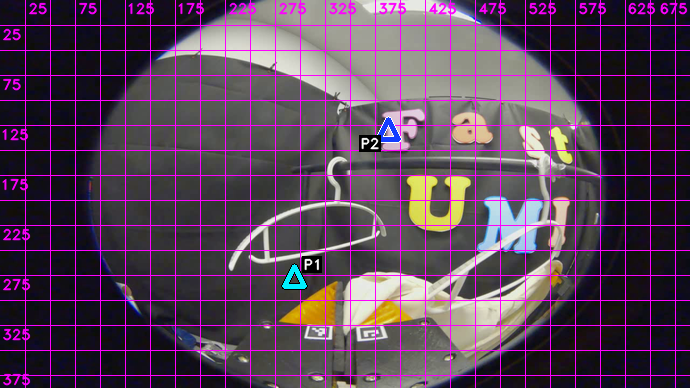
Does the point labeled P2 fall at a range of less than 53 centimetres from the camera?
Nope.

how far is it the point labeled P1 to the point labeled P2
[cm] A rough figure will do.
Approx. 115 centimetres.

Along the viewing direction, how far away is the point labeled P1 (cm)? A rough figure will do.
Approx. 88 centimetres.

